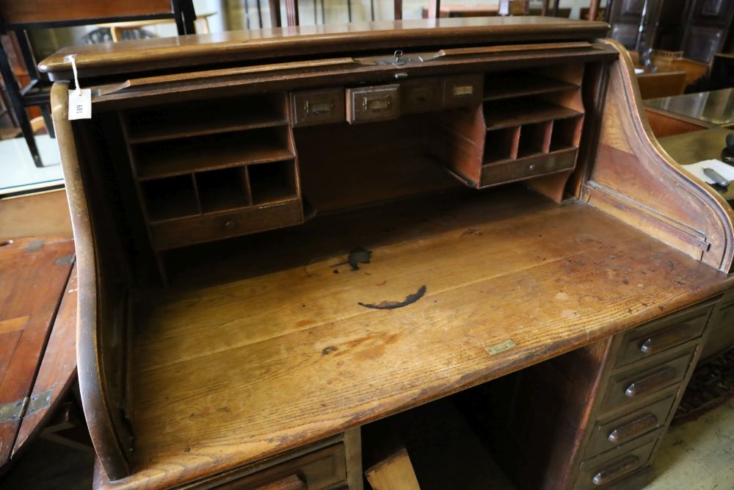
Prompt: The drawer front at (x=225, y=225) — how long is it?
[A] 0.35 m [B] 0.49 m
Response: [A]

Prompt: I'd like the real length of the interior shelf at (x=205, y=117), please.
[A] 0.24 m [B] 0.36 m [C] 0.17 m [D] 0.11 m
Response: [B]

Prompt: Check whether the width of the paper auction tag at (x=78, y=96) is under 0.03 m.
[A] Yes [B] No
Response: [B]

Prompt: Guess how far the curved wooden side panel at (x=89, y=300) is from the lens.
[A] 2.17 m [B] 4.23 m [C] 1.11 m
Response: [C]

